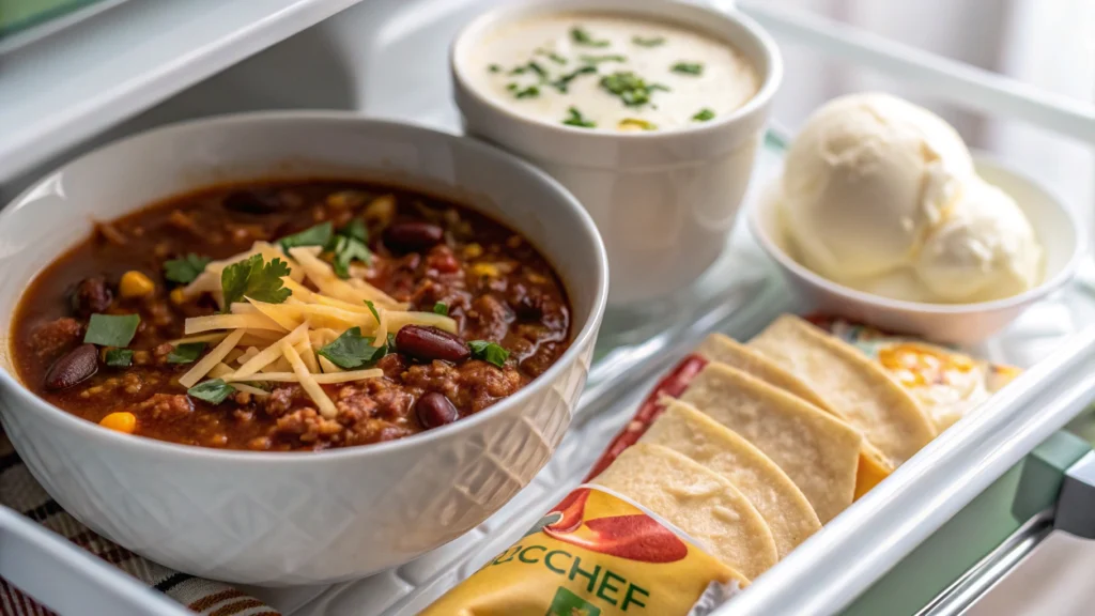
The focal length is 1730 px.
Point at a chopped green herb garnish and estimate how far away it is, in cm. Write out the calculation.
Location: (353, 350)
Edge pixels: (318, 351), (386, 349)
Span in the image = √((386 - 318)² + (351 - 349)²) = 68 px
True span ≈ 1.8 cm
Distance = focal length × true span / span in the image = 1730 × 1.8 / 68 = 45.8 cm
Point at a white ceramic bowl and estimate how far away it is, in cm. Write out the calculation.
Location: (940, 314)
Edge pixels: (791, 285), (1084, 249)
Span in the image = √((1084 - 791)² + (285 - 249)²) = 295 px
True span ≈ 9.5 cm
Distance = focal length × true span / span in the image = 1730 × 9.5 / 295 = 55.7 cm
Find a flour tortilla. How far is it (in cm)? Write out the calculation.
Location: (800, 388)
Edge pixels: (714, 334), (887, 476)
Span in the image = √((887 - 714)² + (476 - 334)²) = 224 px
True span ≈ 6.7 cm
Distance = focal length × true span / span in the image = 1730 × 6.7 / 224 = 51.7 cm
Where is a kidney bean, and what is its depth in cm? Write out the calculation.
Location: (430, 344)
Edge pixels: (396, 338), (471, 353)
Span in the image = √((471 - 396)² + (353 - 338)²) = 76 px
True span ≈ 2.1 cm
Distance = focal length × true span / span in the image = 1730 × 2.1 / 76 = 47.8 cm
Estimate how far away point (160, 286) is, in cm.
49.5
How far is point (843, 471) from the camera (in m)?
0.48
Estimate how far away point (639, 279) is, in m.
0.55
